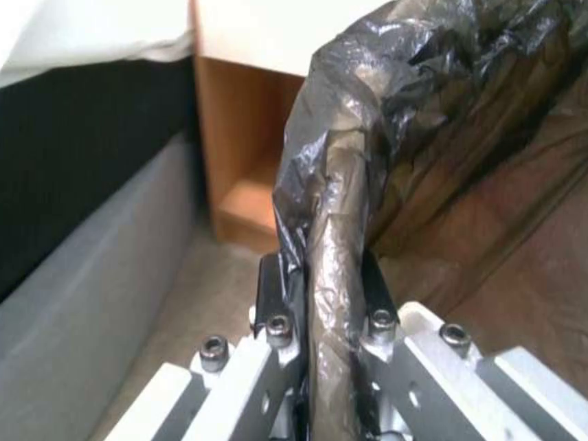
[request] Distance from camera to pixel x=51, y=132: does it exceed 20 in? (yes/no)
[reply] no
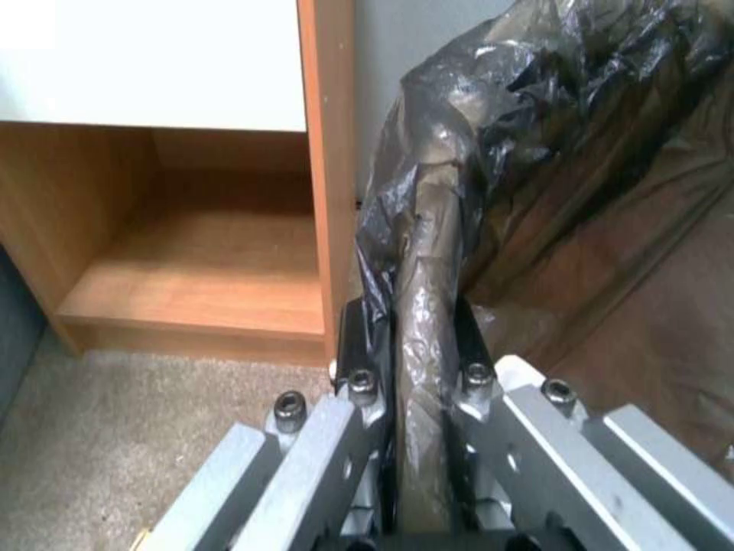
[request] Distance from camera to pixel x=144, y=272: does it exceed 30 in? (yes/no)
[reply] no
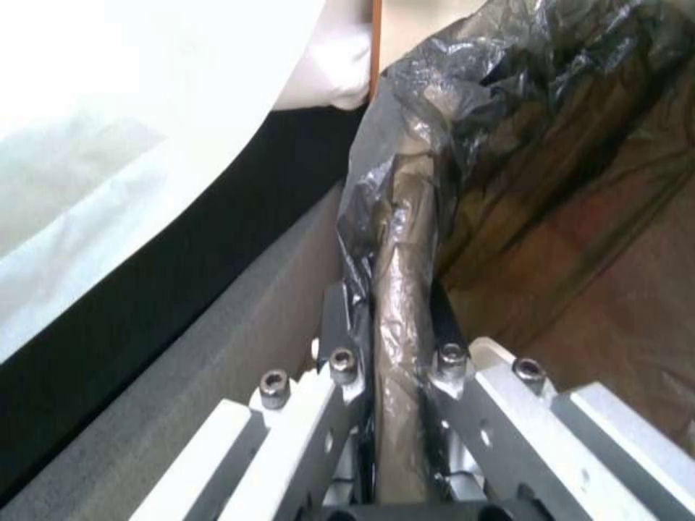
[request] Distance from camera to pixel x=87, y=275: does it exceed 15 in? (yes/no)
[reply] no
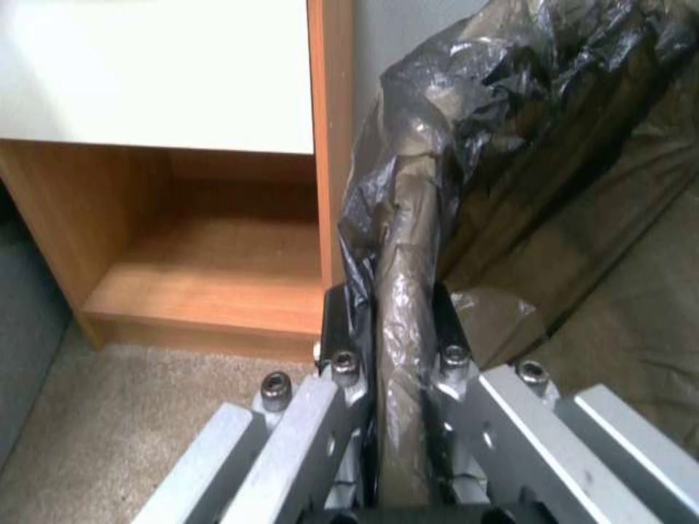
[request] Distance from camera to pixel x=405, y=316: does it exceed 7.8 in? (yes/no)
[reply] no
